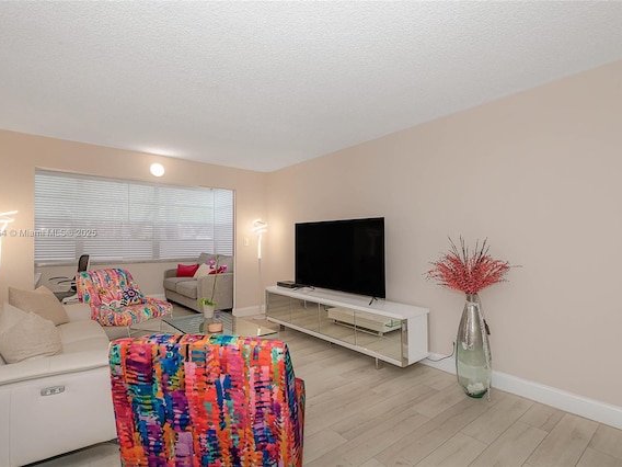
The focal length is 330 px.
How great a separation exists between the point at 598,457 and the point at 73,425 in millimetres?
2964

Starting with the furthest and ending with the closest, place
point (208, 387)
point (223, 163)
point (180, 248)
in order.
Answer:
point (180, 248) → point (223, 163) → point (208, 387)

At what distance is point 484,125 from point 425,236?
44.5 inches

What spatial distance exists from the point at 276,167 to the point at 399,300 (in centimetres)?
289

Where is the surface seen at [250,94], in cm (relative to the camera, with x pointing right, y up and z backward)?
(-51, 115, -270)

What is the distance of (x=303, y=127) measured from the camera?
3.47m

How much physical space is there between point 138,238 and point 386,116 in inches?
219

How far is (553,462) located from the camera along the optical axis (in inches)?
73.5

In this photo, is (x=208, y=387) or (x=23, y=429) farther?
(x=23, y=429)

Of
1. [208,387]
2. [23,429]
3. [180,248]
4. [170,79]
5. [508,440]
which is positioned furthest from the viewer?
[180,248]

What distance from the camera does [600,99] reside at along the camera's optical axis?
2305 mm

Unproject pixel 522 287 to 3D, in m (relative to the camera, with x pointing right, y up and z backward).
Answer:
(1.71, -0.44, -2.66)

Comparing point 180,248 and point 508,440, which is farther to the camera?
point 180,248

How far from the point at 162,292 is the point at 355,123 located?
5461 millimetres

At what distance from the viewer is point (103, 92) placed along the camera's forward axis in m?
2.62

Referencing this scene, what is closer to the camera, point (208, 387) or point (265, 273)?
point (208, 387)

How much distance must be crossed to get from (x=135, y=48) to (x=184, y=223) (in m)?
5.41

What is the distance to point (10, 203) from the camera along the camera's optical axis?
3465 millimetres

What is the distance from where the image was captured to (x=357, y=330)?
3367mm

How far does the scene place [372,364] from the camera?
3.32 meters

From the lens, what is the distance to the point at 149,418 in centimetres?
120

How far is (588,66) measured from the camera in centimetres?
232

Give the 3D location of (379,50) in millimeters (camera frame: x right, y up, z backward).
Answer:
(435, 1165, -2087)
